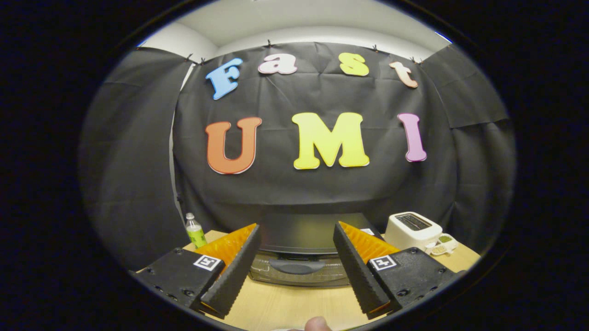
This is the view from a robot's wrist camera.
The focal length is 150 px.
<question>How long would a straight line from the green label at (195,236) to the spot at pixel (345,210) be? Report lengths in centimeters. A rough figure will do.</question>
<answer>68 cm</answer>
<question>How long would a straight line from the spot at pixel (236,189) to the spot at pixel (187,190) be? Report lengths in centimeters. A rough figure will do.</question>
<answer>37 cm</answer>
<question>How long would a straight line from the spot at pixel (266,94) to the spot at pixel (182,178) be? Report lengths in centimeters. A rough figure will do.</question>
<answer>78 cm</answer>
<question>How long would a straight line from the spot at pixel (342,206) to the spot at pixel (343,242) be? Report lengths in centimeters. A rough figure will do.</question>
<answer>62 cm</answer>
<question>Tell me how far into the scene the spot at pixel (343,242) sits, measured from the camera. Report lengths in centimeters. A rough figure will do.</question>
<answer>11 cm</answer>
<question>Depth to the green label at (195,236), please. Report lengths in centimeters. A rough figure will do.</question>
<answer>38 cm</answer>
